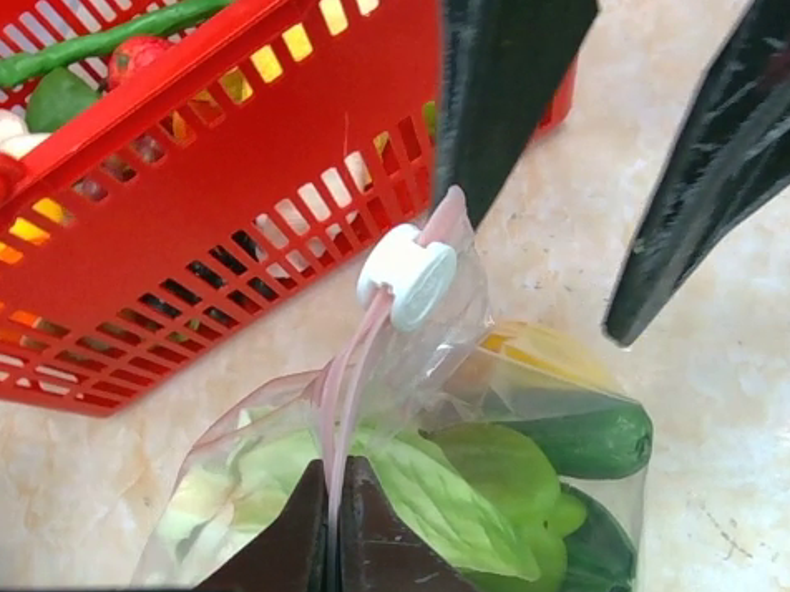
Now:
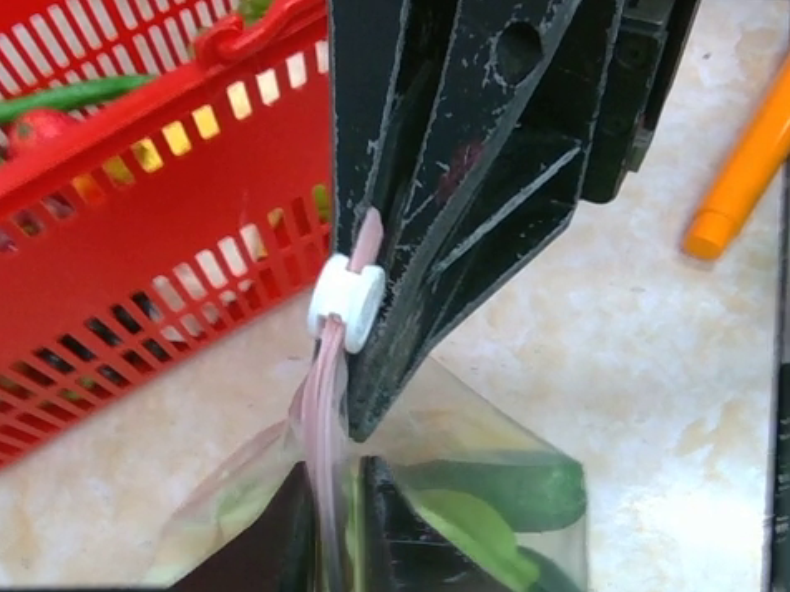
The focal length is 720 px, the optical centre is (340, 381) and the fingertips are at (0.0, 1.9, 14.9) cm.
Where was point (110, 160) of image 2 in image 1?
[196, 95]
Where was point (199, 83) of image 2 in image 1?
[286, 0]
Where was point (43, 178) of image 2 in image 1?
[126, 123]
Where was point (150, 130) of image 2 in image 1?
[237, 58]
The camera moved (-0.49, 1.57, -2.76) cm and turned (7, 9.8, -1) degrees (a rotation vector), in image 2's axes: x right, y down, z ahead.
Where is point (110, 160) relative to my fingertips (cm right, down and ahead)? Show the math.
Same point in image 1: (196, 95)
Lens distortion: small
With the camera's turn undone = (196, 95) rotated by (-7, -9.8, 1) degrees = (75, 178)
Parallax in x = 75 - 110 = -35 px
Pixels from centre = 75 - 340 = -265 px
Depth = (focal length * move right - pixels from centre * move ahead) / parallax = (720 * (-0.49) - (-265) * (-2.76)) / (-35) = (-352.8 - 731.4) / (-35) = -1084.2 / (-35) = 31.0 cm
Right of the camera = (x - centre x) * depth / focal length = (110 - 340) * 31.0 / 720 = -9.9 cm
Down from the camera = (y - centre y) * depth / focal length = (160 - 381) * 31.0 / 720 = -9.5 cm
Offset = (right, down, depth) - fingertips = (-9.9, -9.5, 31.0) - (0.0, 1.9, 14.9) = (-9.9, -11.4, 16.1) cm
Between the fingers? no
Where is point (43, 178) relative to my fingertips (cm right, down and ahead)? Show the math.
Same point in image 1: (126, 123)
Lens distortion: small
With the camera's turn undone = (126, 123) rotated by (-7, -9.8, 1) degrees = (-2, 200)
Parallax in x = -2 - 43 = -45 px
Pixels from centre = -2 - 340 = -342 px
Depth = (focal length * move right - pixels from centre * move ahead) / parallax = (720 * (-0.49) - (-342) * (-2.76)) / (-45) = (-352.8 - 943.92) / (-45) = -1296.72 / (-45) = 28.8 cm
Right of the camera = (x - centre x) * depth / focal length = (43 - 340) * 28.8 / 720 = -11.9 cm
Down from the camera = (y - centre y) * depth / focal length = (178 - 381) * 28.8 / 720 = -8.1 cm
Offset = (right, down, depth) - fingertips = (-11.9, -8.1, 28.8) - (0.0, 1.9, 14.9) = (-11.9, -10.0, 13.9) cm
Between the fingers? no
